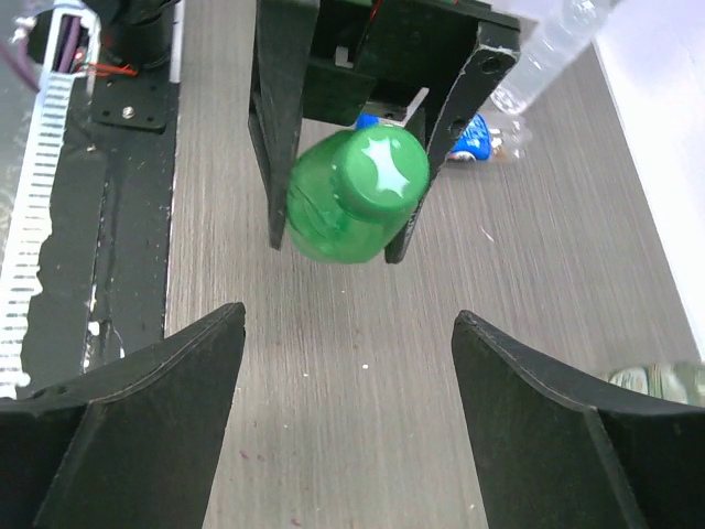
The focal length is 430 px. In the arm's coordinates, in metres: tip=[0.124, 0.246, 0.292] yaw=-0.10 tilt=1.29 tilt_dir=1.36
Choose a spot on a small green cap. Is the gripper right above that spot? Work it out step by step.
Small green cap: pixel (380, 165)
Where the gripper would land: (246, 395)
Error right in the picture ≈ 0.001 m
Error up in the picture ≈ 0.041 m
Picture right, in the arm's axes = (cos(yaw), sin(yaw)) = (cos(-0.10), sin(-0.10)) = (0.995, -0.100)
Picture up, in the arm's axes = (-sin(yaw), cos(yaw)) = (0.100, 0.995)
Move = error right * picture right + error up * picture up = 0.001 * (0.995, -0.100) + 0.041 * (0.100, 0.995) = (0.005, 0.041) m
Goal = tip + move = (0.124, 0.246) + (0.005, 0.041) = (0.129, 0.287) m
Length of the move = sqrt(0.005^2 + 0.041^2) = 0.041 m
Lined up (within 0.02 m)? 0.041 >= 0.02, so no
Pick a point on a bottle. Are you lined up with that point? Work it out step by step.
Bottle: pixel (358, 184)
Where the gripper would land: (246, 395)
Error right in the picture ≈ -0.006 m (measured parallel to the ground, though from here the point appears right of the landing spot)
Error up in the picture ≈ 0.036 m
Picture right, in the arm's axes = (cos(yaw), sin(yaw)) = (cos(-0.10), sin(-0.10)) = (0.995, -0.100)
Picture up, in the arm's axes = (-sin(yaw), cos(yaw)) = (0.100, 0.995)
Move = error right * picture right + error up * picture up = -0.006 * (0.995, -0.100) + 0.036 * (0.100, 0.995) = (-0.002, 0.036) m
Goal = tip + move = (0.124, 0.246) + (-0.002, 0.036) = (0.122, 0.282) m
Length of the move = sqrt((-0.002)^2 + 0.036^2) = 0.036 m
Lined up (within 0.02 m)? 0.036 >= 0.02, so no
